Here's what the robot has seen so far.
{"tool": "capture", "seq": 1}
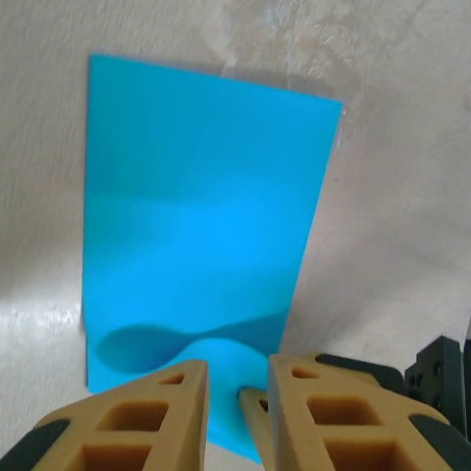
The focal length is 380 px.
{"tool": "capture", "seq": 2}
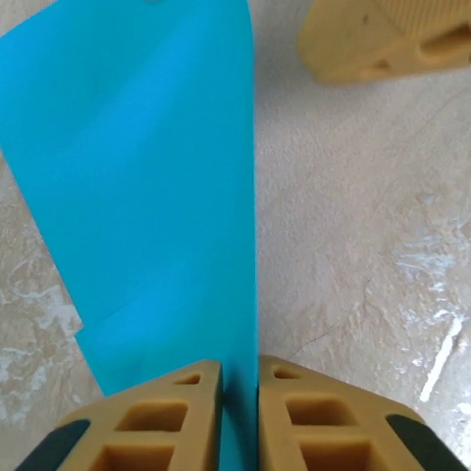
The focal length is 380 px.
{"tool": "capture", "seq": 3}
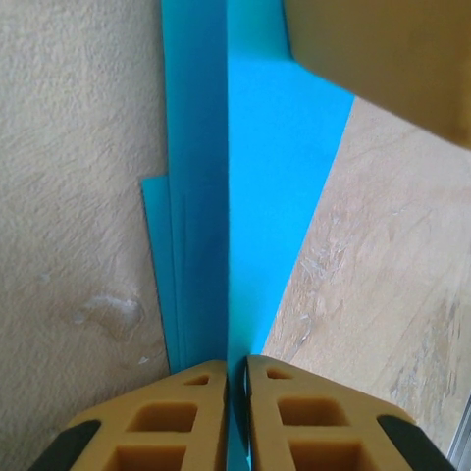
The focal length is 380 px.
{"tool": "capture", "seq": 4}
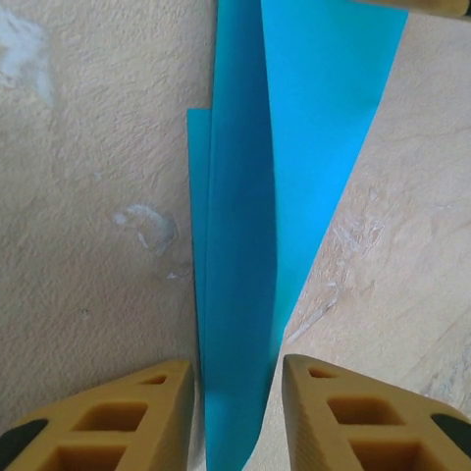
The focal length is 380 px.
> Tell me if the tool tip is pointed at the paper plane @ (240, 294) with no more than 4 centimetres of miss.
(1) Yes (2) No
1
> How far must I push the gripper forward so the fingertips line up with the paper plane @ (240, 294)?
1 centimetre
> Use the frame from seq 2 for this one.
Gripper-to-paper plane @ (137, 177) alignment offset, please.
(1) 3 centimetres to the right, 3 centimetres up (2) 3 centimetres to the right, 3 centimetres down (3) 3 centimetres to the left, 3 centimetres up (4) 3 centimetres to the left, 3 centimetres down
3
